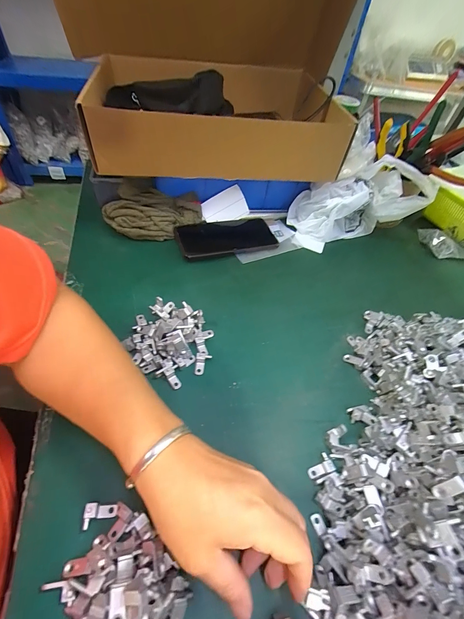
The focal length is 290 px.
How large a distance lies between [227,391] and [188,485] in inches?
5.39

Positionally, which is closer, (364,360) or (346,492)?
(346,492)

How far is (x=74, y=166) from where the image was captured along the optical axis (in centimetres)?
234.6

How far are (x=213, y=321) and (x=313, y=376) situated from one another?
0.457 feet

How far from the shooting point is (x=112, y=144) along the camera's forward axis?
1.338ft

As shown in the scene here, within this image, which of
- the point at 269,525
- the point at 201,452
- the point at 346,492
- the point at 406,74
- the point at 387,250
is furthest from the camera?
the point at 406,74

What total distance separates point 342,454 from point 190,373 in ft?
0.570

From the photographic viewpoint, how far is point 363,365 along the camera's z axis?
0.343 metres

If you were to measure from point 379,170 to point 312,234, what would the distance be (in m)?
0.139

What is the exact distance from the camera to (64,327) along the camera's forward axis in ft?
0.805

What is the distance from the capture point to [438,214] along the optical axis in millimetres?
579

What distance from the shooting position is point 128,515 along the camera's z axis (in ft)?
0.747

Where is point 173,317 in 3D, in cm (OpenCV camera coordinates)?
(-7.2, 1.0, 35.4)

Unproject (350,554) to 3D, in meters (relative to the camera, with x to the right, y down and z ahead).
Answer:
(0.090, 0.185, 0.219)

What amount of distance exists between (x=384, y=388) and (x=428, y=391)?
0.141ft

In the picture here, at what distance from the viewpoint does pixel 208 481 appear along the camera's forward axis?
0.609 ft

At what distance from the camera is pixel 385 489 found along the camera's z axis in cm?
24.7

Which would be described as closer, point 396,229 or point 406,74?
point 396,229

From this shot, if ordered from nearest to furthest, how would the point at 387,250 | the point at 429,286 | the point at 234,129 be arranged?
the point at 234,129 < the point at 429,286 < the point at 387,250

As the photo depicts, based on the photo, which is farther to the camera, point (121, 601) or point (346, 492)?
point (346, 492)

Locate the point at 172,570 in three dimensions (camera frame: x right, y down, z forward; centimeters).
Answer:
(-4.4, 19.3, 21.3)

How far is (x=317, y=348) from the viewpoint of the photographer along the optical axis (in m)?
0.363

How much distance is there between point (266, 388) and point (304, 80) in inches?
20.69
